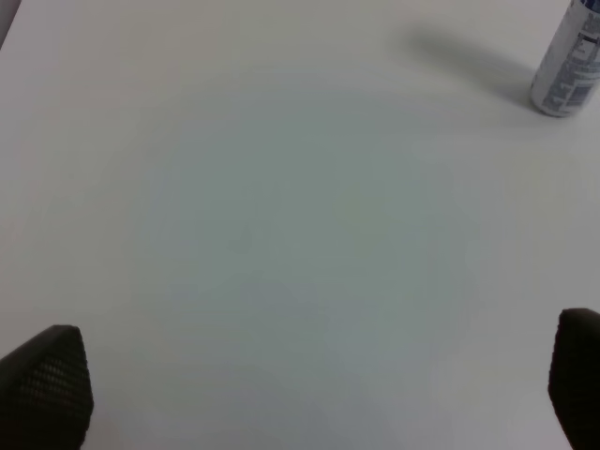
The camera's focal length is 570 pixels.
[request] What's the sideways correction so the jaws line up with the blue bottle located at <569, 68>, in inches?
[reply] right by 8.1 in
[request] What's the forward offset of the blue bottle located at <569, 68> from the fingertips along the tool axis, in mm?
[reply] about 355 mm
